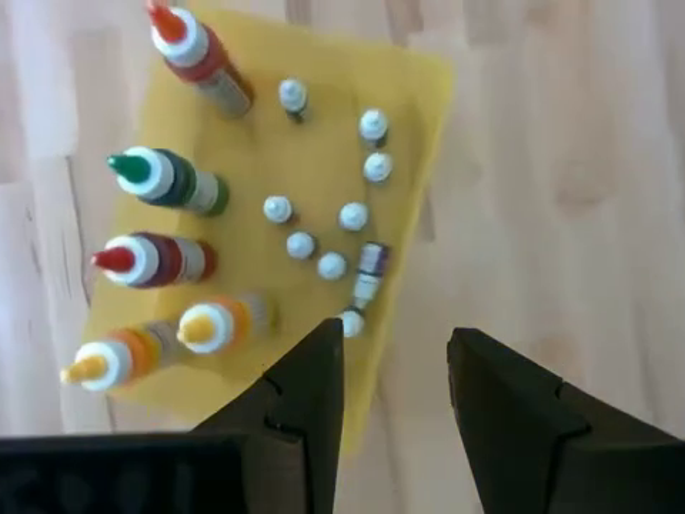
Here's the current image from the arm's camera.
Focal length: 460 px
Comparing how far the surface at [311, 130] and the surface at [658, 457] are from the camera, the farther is the surface at [311, 130].
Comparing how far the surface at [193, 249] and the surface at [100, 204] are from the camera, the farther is the surface at [100, 204].
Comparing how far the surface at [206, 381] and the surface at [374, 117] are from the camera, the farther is the surface at [206, 381].
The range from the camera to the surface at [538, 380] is 74 mm.
